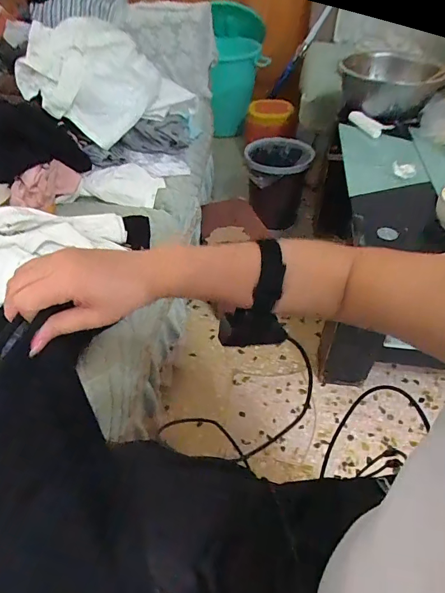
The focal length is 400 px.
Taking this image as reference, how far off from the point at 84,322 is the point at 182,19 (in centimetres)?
112.2

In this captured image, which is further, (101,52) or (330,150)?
(330,150)

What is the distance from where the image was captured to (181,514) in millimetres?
464

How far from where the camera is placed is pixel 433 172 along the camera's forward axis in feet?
3.096

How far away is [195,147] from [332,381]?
76.8 cm

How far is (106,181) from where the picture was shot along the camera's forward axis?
98.0 cm

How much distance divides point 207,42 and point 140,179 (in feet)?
1.590

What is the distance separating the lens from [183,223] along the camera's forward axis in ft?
3.462

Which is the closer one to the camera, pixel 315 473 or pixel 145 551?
pixel 145 551

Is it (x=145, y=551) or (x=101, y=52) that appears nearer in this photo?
(x=145, y=551)

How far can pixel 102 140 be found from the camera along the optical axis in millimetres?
1001

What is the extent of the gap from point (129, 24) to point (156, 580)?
56.10 inches

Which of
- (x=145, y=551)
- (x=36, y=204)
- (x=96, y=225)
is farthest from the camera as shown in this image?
(x=36, y=204)

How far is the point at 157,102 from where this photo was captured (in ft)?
3.350

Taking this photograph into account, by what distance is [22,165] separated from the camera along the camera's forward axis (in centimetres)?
89.1

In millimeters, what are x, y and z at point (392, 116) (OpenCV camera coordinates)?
(509, -541, 1199)

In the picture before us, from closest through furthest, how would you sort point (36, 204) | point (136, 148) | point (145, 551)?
point (145, 551) → point (36, 204) → point (136, 148)

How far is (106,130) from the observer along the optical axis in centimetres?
99.0

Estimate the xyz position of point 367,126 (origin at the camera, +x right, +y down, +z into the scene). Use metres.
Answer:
(0.424, -0.494, 1.164)

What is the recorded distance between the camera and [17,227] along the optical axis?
0.736 metres

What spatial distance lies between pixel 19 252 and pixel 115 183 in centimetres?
34.4

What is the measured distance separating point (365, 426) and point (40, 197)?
3.159 feet

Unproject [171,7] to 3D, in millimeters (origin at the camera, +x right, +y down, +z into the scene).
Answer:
(-147, -839, 1160)
